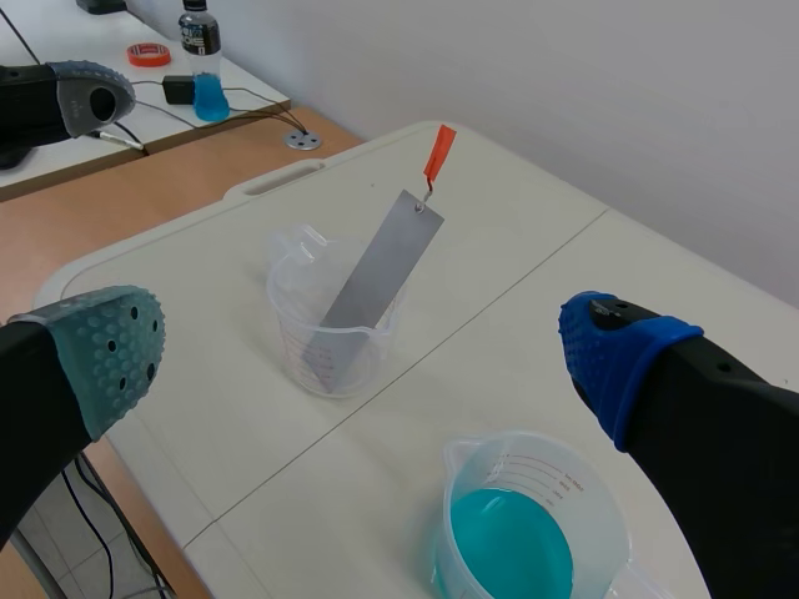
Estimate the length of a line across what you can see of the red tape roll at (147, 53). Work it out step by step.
Physical size ~ 9.5 cm
Edges: (126, 55), (170, 55)
Apparent size = 170 - 126 = 44 px
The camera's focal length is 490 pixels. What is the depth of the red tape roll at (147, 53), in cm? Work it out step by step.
Distance = focal length * physical size / apparent size = 490 * 9.5 / 44 = 105.8 cm
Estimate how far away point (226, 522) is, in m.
0.292
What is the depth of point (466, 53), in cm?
75.5
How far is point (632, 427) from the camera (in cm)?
9.4
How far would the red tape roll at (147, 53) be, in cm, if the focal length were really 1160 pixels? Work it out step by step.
Distance = focal length * physical size / apparent size = 1160 * 9.5 / 44 = 250.5 cm
